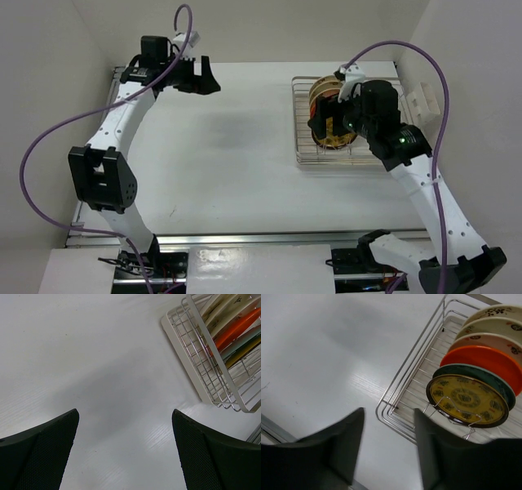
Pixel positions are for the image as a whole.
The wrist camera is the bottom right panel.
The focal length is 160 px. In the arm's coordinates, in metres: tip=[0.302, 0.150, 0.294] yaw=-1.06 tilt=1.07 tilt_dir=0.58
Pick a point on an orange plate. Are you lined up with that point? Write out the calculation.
Orange plate: pixel (483, 361)
Spot straight below the gripper: (406, 418)
Error right in the image ~ 0.142 m
Error up in the image ~ 0.091 m
Image right, in the arm's axes = (cos(yaw), sin(yaw)) = (cos(-1.06), sin(-1.06)) = (0.489, -0.872)
Image up, in the arm's axes = (-sin(yaw), cos(yaw)) = (0.872, 0.489)
Move = error right * image right + error up * image up = 0.142 * (0.489, -0.872) + 0.091 * (0.872, 0.489) = (0.149, -0.079) m
Goal = tip + move = (0.302, 0.150) + (0.149, -0.079) = (0.451, 0.071) m
Length of the move = sqrt(0.149**2 + (-0.079)**2) = 0.169 m
Lined up (within 0.02 m)? 0.169 >= 0.02, so no
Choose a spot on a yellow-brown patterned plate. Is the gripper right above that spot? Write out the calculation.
Yellow-brown patterned plate: pixel (468, 401)
Spot straight below the gripper: (406, 418)
Error right in the image ~ 0.125 m
Error up in the image ~ 0.029 m
Image right, in the arm's axes = (cos(yaw), sin(yaw)) = (cos(-1.06), sin(-1.06)) = (0.489, -0.872)
Image up, in the arm's axes = (-sin(yaw), cos(yaw)) = (0.872, 0.489)
Move = error right * image right + error up * image up = 0.125 * (0.489, -0.872) + 0.029 * (0.872, 0.489) = (0.086, -0.095) m
Goal = tip + move = (0.302, 0.150) + (0.086, -0.095) = (0.388, 0.055) m
Length of the move = sqrt(0.086**2 + (-0.095)**2) = 0.128 m
Lined up (within 0.02 m)? 0.128 >= 0.02, so no
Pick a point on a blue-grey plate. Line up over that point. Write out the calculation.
Blue-grey plate: pixel (495, 382)
Spot straight below the gripper: (406, 418)
Error right in the image ~ 0.148 m
Error up in the image ~ 0.051 m
Image right, in the arm's axes = (cos(yaw), sin(yaw)) = (cos(-1.06), sin(-1.06)) = (0.489, -0.872)
Image up, in the arm's axes = (-sin(yaw), cos(yaw)) = (0.872, 0.489)
Move = error right * image right + error up * image up = 0.148 * (0.489, -0.872) + 0.051 * (0.872, 0.489) = (0.117, -0.104) m
Goal = tip + move = (0.302, 0.150) + (0.117, -0.104) = (0.419, 0.046) m
Length of the move = sqrt(0.117**2 + (-0.104)**2) = 0.157 m
Lined up to begin with (within 0.02 m)? 0.157 >= 0.02, so no
